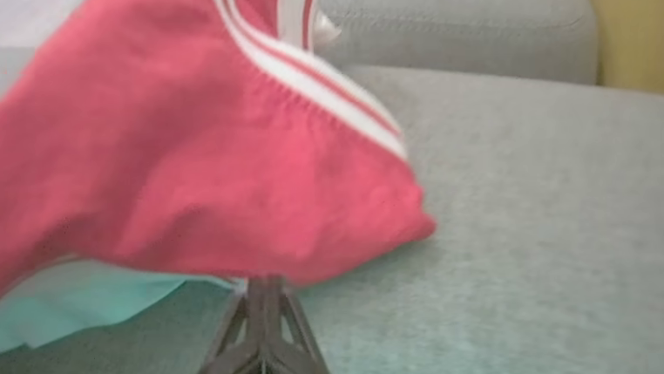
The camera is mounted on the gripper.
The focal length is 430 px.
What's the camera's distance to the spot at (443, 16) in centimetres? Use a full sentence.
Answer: Relative to the camera, the spot at (443, 16) sits at a depth of 42.5 centimeters.
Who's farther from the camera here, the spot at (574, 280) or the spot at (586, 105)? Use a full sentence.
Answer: Comparing how far the spot at (574, 280) and the spot at (586, 105) are from the camera, the farther is the spot at (586, 105).
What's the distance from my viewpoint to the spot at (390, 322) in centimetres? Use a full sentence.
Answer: From the lens, the spot at (390, 322) is about 13.2 centimeters away.
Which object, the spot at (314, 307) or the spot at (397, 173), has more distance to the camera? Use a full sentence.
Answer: Of the spot at (314, 307) and the spot at (397, 173), the camera is farther from the spot at (397, 173).
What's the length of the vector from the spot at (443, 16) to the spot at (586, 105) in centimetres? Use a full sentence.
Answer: The spot at (443, 16) and the spot at (586, 105) are 21.7 centimeters apart.
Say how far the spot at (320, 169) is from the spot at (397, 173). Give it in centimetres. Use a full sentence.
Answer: Going straight from the spot at (320, 169) to the spot at (397, 173) covers 3.0 centimeters.
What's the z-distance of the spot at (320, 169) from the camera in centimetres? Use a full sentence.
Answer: The range from the camera to the spot at (320, 169) is 14.5 centimeters.
